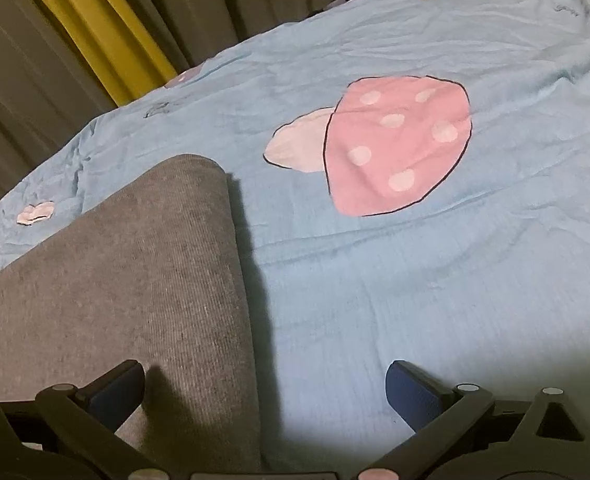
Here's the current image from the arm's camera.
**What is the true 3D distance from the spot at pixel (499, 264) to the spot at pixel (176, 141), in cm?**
30.3 centimetres.

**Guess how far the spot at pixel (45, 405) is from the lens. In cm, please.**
7.2 centimetres.

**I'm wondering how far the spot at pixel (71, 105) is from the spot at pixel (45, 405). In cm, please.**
127.1 centimetres.

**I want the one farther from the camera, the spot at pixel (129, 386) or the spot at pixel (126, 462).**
The spot at pixel (129, 386).

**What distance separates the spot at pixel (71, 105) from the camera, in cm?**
105.8 centimetres.

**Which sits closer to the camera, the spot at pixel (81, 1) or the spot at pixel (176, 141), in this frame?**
The spot at pixel (176, 141).

